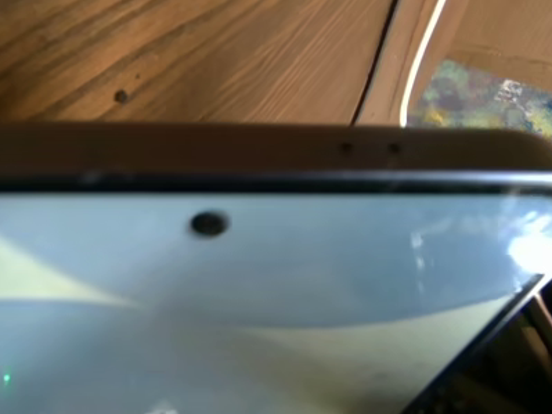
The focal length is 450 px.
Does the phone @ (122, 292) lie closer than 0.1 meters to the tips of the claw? yep
